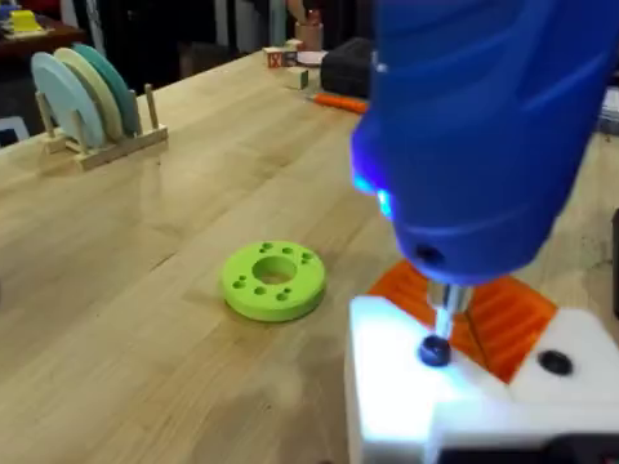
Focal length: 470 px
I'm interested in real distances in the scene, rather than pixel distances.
est. distance pixel (x=559, y=304) to pixel (x=401, y=128):
382 millimetres
pixel (x=381, y=179) depth (from camera):
95 millimetres
measured depth of pixel (x=401, y=128):
104 millimetres
pixel (x=188, y=302) camera range:
396 millimetres
